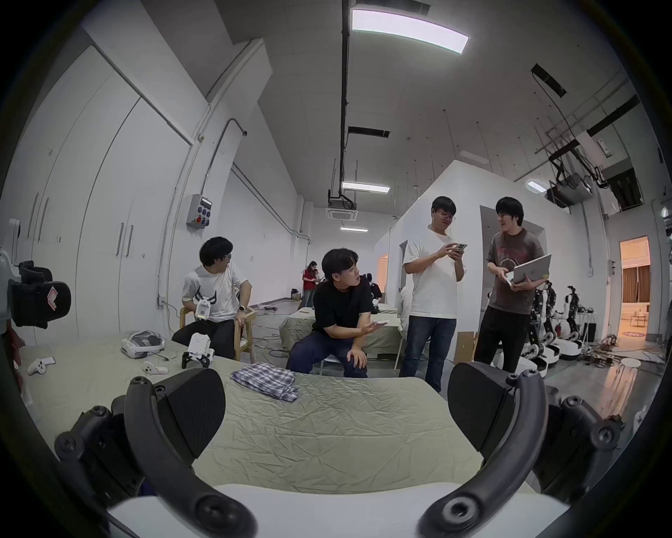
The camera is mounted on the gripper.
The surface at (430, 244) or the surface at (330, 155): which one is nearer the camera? The surface at (430, 244).
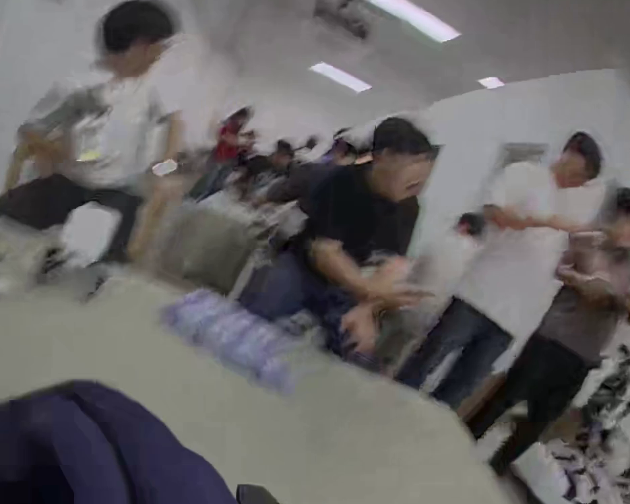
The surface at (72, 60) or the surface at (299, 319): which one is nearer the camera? The surface at (299, 319).
